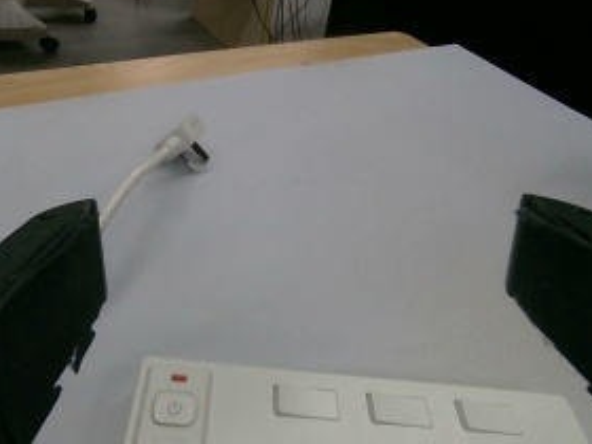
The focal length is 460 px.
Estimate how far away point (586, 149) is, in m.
0.492
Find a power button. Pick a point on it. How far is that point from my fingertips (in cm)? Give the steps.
Where the fingertips would meet: pixel (297, 221), depth ~ 11.4 cm
Power button: pixel (174, 402), depth ~ 19.5 cm
Forward = object depth - fingertip depth = 19.5 - 11.4 = 8.1 cm
Right of the fingertips ~ -4.5 cm
Down from the fingertips ~ 8.3 cm
Total distance = sqrt(forward**2 + right**2 + down**2) = sqrt(8.1**2 + (-4.5)**2 + 8.3**2) = 12.4 cm
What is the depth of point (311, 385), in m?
0.214
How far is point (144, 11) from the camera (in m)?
2.021
